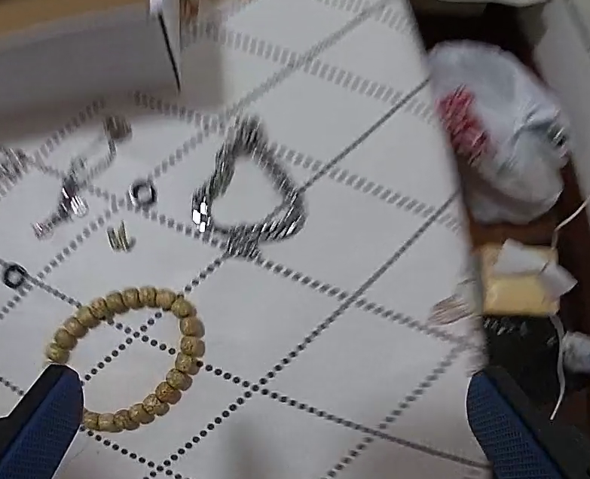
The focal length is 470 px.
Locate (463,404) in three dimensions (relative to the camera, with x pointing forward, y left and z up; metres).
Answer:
(0.218, -0.087, -0.085)

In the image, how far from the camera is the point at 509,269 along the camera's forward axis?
59.5 cm

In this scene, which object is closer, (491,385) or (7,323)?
(491,385)

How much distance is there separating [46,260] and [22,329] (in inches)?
1.53

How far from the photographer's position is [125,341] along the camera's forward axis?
214 mm

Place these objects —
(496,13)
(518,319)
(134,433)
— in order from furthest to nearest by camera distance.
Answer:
(496,13)
(518,319)
(134,433)

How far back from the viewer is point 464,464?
0.691 ft

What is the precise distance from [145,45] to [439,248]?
0.18 meters

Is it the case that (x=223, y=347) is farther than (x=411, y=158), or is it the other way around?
(x=411, y=158)

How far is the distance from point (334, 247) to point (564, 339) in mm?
599

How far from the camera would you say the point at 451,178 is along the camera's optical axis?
246mm

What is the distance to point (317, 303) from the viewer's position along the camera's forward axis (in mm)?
225

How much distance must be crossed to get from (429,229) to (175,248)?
131 mm

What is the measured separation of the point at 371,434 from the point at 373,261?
86mm

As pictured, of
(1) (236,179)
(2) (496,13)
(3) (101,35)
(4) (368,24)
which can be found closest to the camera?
(3) (101,35)

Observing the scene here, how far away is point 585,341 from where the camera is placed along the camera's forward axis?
0.60 m

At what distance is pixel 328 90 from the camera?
251mm

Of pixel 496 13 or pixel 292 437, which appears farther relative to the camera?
pixel 496 13

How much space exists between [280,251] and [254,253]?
1.3 centimetres

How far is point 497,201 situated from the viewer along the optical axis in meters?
0.65

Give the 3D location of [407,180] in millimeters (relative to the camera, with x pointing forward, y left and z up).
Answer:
(242, -60, 31)

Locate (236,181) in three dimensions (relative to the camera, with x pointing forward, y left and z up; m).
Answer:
(0.235, 0.030, 0.029)

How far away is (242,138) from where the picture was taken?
0.790 feet
